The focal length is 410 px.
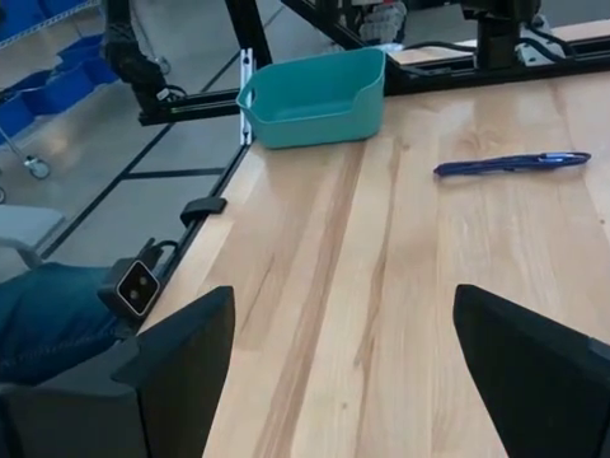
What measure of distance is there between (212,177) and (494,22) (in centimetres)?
173.5

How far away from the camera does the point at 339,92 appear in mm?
620

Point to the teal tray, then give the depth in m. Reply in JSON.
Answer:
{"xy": [314, 98], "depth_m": 0.638}

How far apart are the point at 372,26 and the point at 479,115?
7.308ft

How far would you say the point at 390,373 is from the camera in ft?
0.98

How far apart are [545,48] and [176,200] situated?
178.8 cm

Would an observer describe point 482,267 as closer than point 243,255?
Yes

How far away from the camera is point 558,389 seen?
0.07 metres

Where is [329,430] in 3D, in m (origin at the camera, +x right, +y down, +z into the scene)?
(0.017, 0.137, 0.279)

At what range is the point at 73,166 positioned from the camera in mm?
2664

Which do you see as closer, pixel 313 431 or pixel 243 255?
pixel 313 431

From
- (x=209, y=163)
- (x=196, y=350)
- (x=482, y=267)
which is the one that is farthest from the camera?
(x=209, y=163)

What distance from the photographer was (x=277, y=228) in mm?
454

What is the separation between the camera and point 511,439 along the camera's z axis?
8.2 centimetres

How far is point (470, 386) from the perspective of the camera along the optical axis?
278 millimetres

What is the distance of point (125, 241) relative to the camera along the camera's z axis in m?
1.90

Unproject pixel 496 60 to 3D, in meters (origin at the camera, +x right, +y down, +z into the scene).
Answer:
(0.265, -0.233, 0.570)

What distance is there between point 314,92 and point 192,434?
0.61 m
